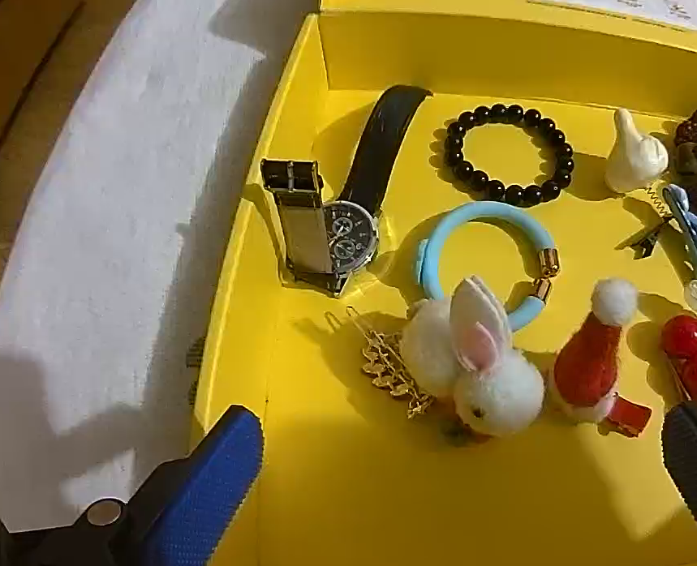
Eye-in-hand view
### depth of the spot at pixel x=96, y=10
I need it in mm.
Depth: 1023 mm.

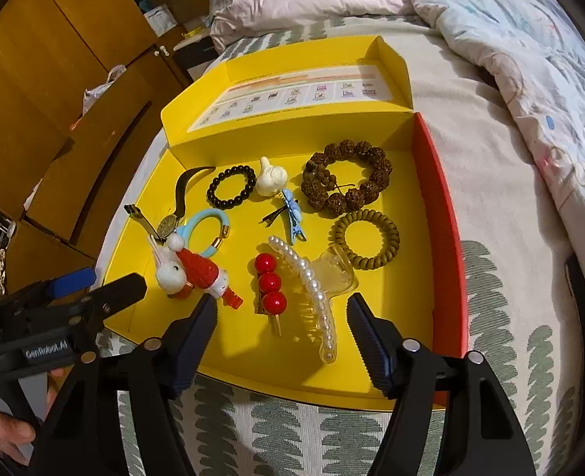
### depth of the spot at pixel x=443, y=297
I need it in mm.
Depth: 143 mm.

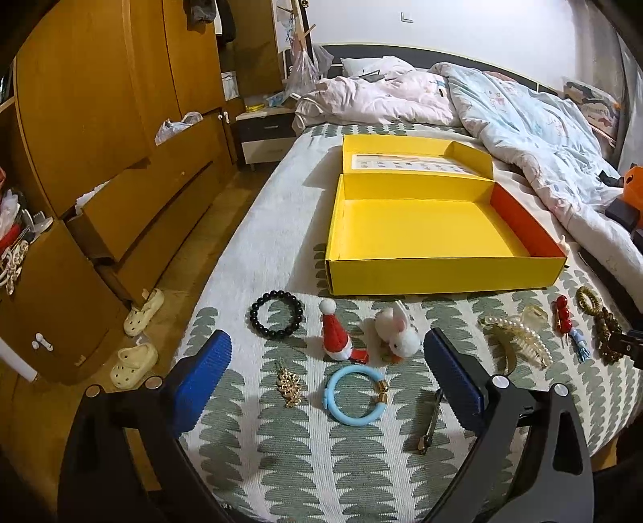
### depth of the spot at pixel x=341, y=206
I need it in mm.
Depth: 399 mm.

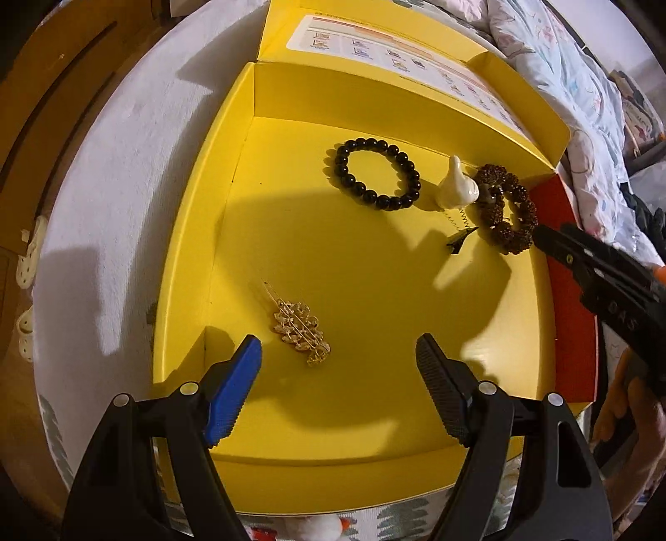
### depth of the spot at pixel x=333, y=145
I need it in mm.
Depth: 183 mm.

